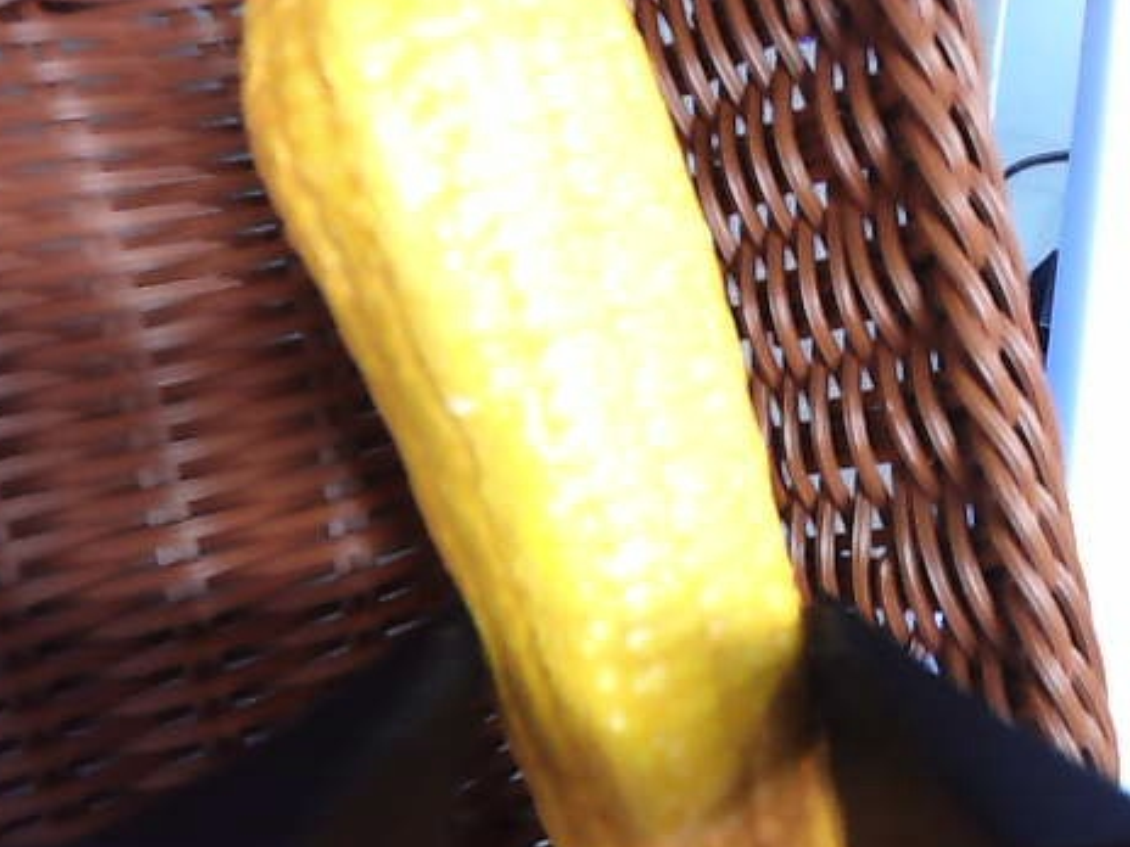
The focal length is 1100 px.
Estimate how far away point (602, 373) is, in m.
0.116
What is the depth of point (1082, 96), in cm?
33.7
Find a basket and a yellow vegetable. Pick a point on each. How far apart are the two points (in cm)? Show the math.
Basket: at (135, 526), depth ≈ 17.4 cm
Yellow vegetable: at (466, 149), depth ≈ 11.0 cm
Offset in the image plane ≈ 7.6 cm
Depth offset = 17.4 − 11.0 = 6.4 cm
Straight-line distance = √(offset in the image plane² + depth offset²) = √(7.6² + 6.4²) = 9.9 cm
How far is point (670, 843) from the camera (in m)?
0.125
